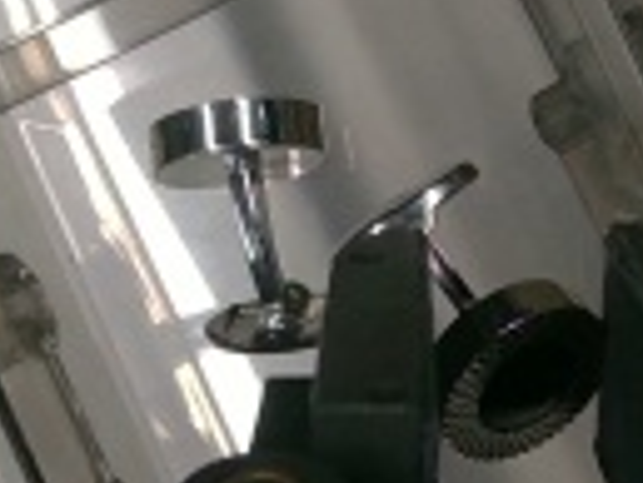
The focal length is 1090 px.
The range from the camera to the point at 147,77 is 19.3 centimetres.
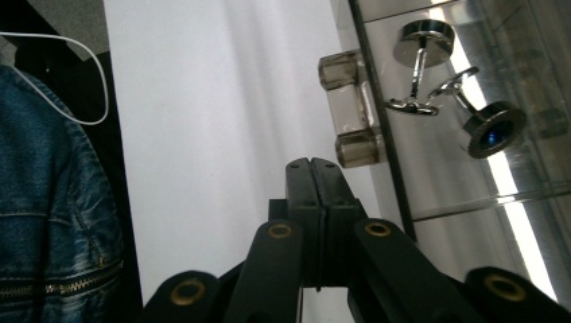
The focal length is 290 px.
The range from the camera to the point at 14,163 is 20.8 centimetres.
